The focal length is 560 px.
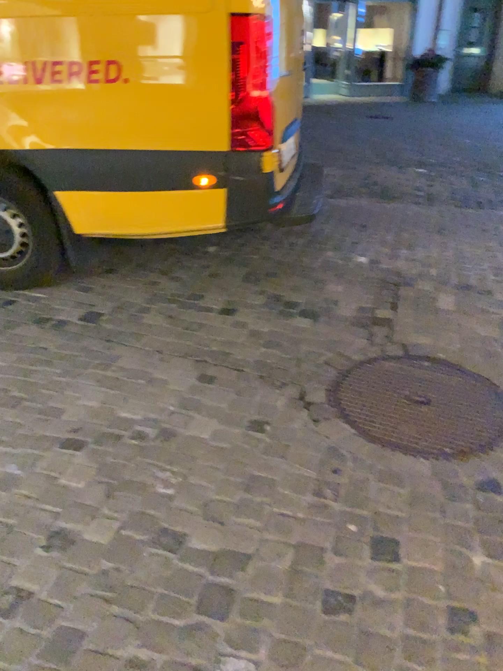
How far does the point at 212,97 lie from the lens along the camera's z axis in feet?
8.39

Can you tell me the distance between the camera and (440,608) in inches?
55.4

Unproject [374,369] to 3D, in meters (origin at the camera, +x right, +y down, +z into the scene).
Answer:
(0.56, 0.19, 2.49)

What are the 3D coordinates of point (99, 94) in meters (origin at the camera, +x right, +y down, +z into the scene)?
(-0.71, -1.10, 2.62)

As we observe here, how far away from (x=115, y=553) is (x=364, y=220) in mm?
3468

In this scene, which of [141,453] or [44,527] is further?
[141,453]

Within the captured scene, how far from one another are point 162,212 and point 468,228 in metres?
2.57

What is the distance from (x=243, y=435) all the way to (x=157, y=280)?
60.2 inches

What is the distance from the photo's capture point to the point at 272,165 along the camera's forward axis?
2674mm

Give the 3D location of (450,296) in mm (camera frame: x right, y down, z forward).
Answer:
(1127, -180, 3131)

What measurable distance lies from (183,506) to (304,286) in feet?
5.91

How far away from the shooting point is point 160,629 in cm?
135

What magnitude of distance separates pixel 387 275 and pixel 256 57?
1521 millimetres

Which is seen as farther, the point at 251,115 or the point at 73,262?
the point at 73,262

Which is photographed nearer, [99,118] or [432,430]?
[432,430]

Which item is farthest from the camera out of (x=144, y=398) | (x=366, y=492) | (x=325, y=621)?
(x=144, y=398)

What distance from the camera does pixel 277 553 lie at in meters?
1.57

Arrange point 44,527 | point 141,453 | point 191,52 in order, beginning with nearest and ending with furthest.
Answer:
point 44,527
point 141,453
point 191,52

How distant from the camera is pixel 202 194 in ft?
9.14

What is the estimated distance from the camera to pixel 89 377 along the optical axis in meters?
2.42

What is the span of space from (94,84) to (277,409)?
1727 millimetres

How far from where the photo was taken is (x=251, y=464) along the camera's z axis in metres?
1.92

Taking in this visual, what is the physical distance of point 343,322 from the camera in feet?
9.41
